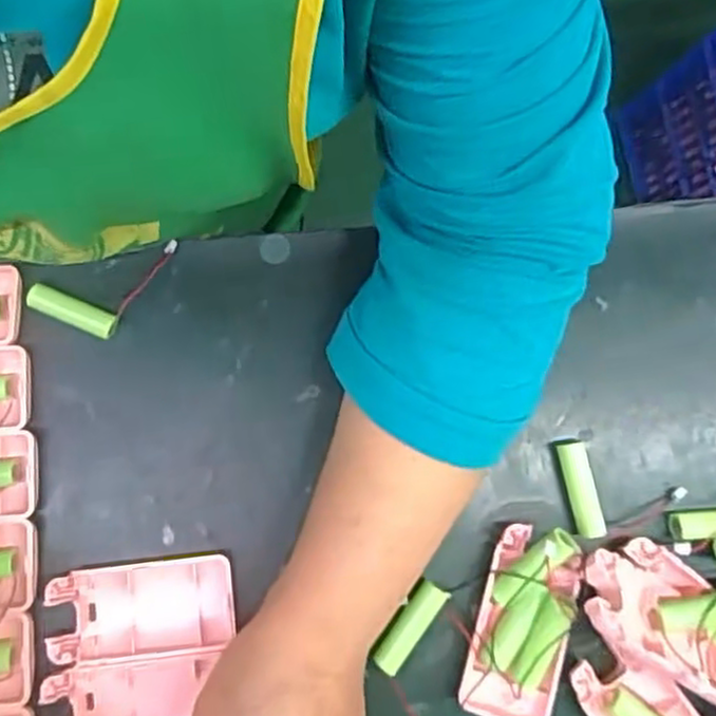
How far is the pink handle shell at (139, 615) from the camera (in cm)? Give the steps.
Edge pixels: (45, 637), (234, 614)
True size: about 9.8 cm
Apparent size = sqrt((234 - 45)^2 + (637 - 614)^2) = 190 px
Focal length: about 740 px
Distance = focal length * true size / apparent size = 740 * 9.8 / 190 = 38.2 cm
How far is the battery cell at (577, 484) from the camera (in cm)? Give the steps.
Edge pixels: (567, 440), (593, 540)
True size: about 5.5 cm
Apparent size = sqrt((593 - 567)^2 + (540 - 440)^2) = 103 px
Distance = focal length * true size / apparent size = 740 * 5.5 / 103 = 39.5 cm
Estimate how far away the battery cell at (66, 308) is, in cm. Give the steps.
Edge pixels: (27, 291), (115, 329)
True size: about 5.3 cm
Apparent size = sqrt((115 - 27)^2 + (329 - 291)^2) = 96 px
Distance = focal length * true size / apparent size = 740 * 5.3 / 96 = 40.9 cm
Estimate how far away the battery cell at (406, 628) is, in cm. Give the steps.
Edge pixels: (436, 586), (379, 669)
True size: about 5.3 cm
Apparent size = sqrt((436 - 379)^2 + (669 - 586)^2) = 101 px
Distance = focal length * true size / apparent size = 740 * 5.3 / 101 = 38.8 cm
